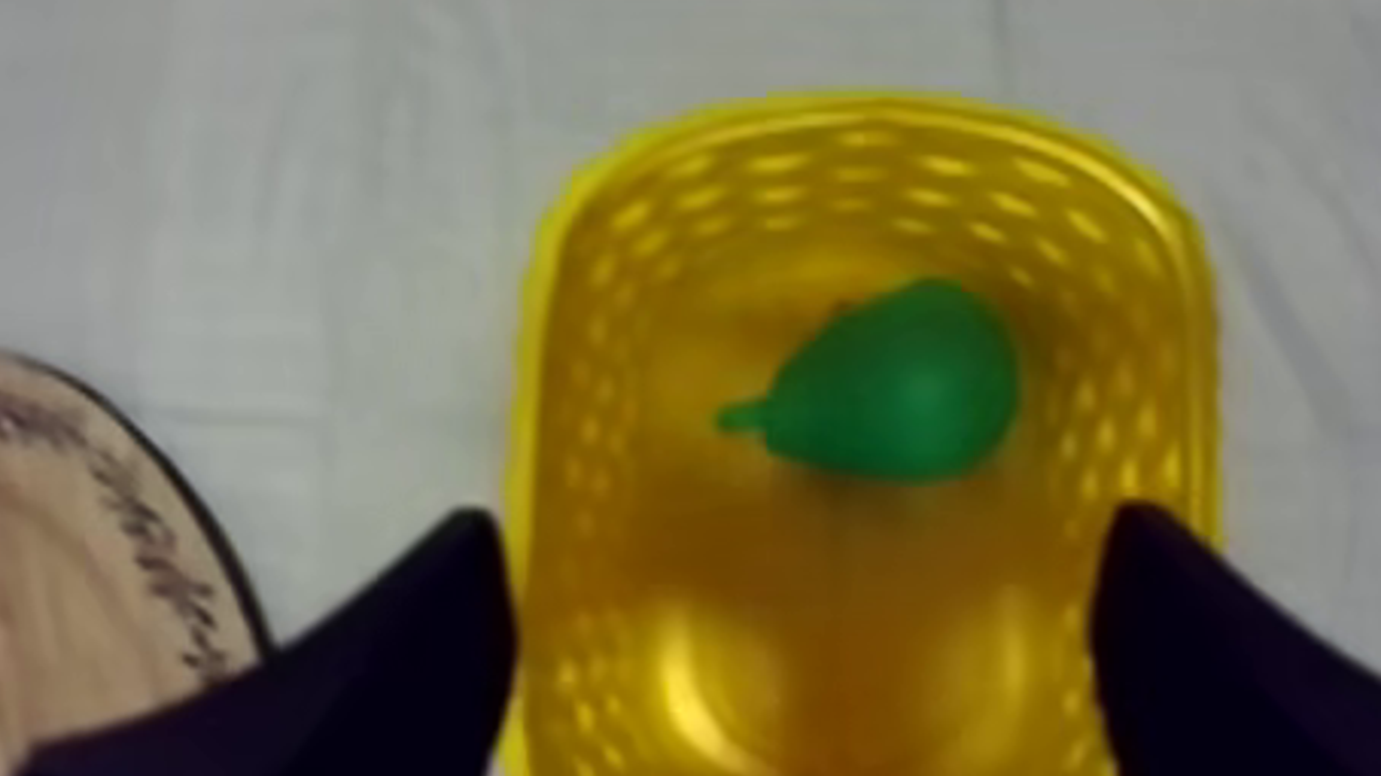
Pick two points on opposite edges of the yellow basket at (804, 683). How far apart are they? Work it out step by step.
Physical size ≈ 17.5 cm
Edges: (511, 468), (1214, 473)
Size in the image = √((1214 - 511)² + (473 - 468)²) = 703 px
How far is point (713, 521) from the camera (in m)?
0.372
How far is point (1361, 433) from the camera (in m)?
0.394
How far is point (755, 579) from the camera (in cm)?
36.9
